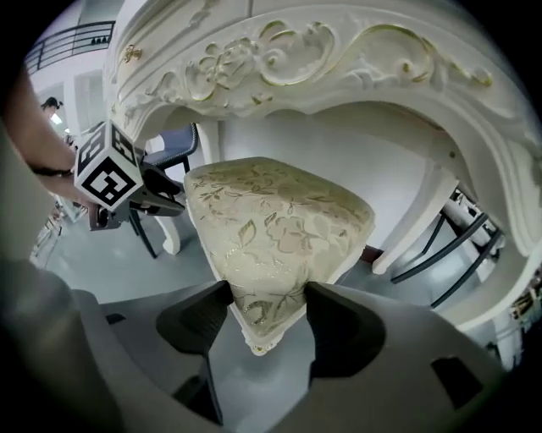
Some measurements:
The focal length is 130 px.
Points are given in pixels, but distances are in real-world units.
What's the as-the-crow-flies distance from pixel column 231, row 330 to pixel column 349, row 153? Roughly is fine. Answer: The distance separating pixel column 231, row 330 and pixel column 349, row 153 is roughly 73 cm.
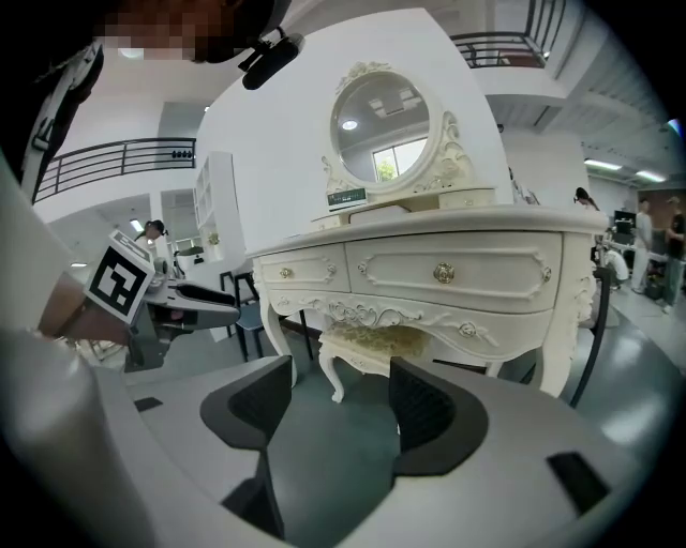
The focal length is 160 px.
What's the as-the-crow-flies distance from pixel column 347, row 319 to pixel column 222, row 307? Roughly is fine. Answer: The distance separating pixel column 347, row 319 and pixel column 222, row 307 is roughly 28 cm.
